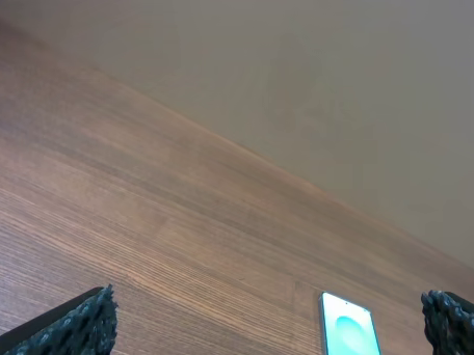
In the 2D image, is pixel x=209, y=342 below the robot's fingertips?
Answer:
yes
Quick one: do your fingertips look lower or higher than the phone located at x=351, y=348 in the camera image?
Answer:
higher
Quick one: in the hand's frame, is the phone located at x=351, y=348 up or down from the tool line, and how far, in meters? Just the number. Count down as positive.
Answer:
0.229
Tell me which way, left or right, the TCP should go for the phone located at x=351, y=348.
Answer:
right
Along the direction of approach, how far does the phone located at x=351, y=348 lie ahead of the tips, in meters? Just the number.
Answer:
0.168
